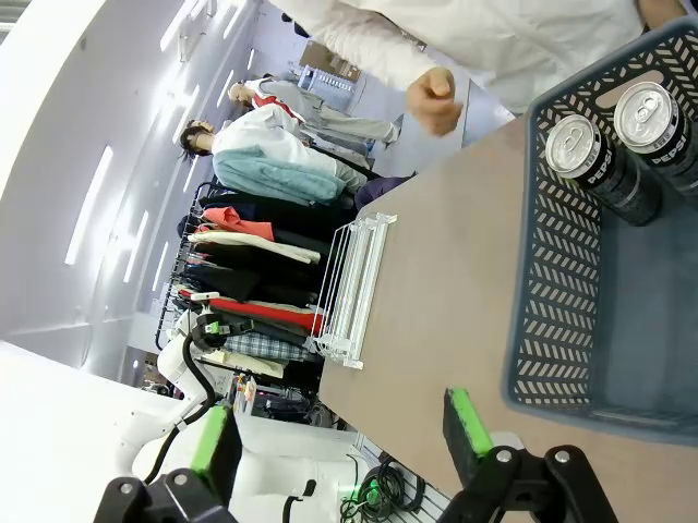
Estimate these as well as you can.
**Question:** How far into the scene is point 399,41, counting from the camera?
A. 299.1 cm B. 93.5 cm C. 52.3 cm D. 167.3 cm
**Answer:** C. 52.3 cm

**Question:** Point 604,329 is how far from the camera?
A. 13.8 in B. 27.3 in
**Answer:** A. 13.8 in

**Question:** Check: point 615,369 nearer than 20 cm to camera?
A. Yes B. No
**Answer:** B. No

